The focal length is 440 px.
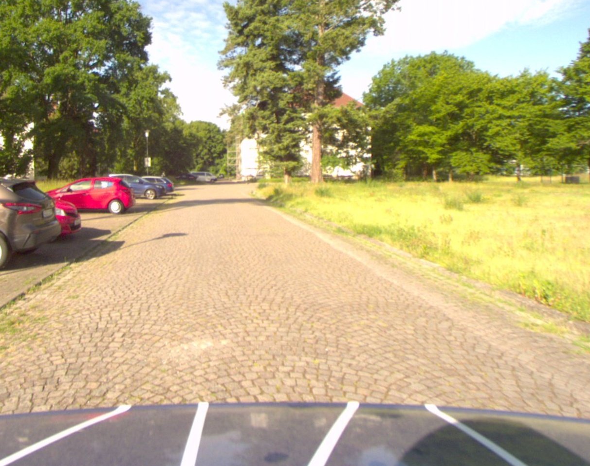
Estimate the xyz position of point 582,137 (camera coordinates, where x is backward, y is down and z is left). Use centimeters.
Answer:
(-3160, -619, -1747)

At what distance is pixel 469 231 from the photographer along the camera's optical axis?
12.0 meters

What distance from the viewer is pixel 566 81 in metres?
35.4

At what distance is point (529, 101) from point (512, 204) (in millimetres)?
25188

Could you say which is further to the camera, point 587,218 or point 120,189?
point 120,189

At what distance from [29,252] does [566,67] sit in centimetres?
3903

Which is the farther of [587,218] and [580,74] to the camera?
[580,74]

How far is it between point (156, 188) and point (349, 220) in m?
16.2

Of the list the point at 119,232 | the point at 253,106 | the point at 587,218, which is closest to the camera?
the point at 119,232

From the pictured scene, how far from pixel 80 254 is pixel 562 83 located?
3652 cm

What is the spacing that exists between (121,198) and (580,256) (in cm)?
1399

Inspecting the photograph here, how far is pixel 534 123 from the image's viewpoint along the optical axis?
4233 cm

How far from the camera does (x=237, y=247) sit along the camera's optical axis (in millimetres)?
9671

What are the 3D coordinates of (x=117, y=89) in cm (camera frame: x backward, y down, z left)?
(-5224, -1832, 2295)

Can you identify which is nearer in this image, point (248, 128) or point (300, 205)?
point (300, 205)

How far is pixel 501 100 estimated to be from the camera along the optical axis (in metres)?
41.0

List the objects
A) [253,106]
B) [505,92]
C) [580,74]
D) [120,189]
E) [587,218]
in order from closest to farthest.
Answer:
[587,218] → [120,189] → [580,74] → [505,92] → [253,106]

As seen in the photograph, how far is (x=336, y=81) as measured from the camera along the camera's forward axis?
1590 inches

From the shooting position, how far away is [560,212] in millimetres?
17630

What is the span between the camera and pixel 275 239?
1115cm

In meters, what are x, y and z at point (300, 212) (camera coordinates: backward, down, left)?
(-17.92, -0.82, -0.05)

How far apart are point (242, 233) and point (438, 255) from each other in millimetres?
5296

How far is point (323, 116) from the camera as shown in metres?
35.5
